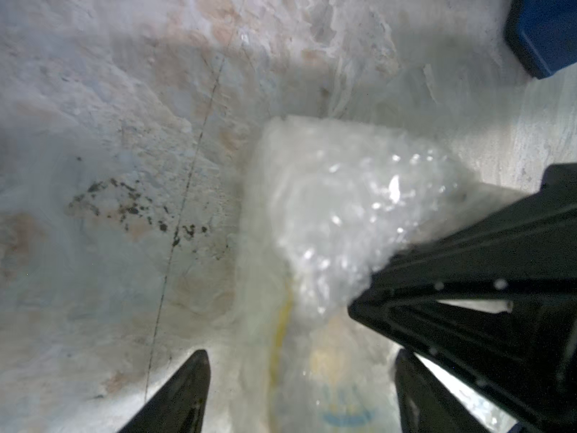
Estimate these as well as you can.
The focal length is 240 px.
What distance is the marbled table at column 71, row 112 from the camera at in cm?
9.1 centimetres

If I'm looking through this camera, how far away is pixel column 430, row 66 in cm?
15.3 centimetres

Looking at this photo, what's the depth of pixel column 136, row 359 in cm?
10.4 centimetres

